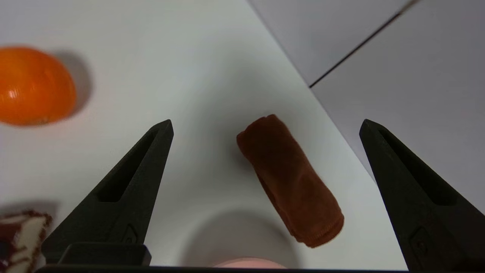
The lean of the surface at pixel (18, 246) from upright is 5 degrees.
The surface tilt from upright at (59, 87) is 25 degrees.
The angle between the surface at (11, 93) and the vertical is 62 degrees.
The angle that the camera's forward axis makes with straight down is 19 degrees.
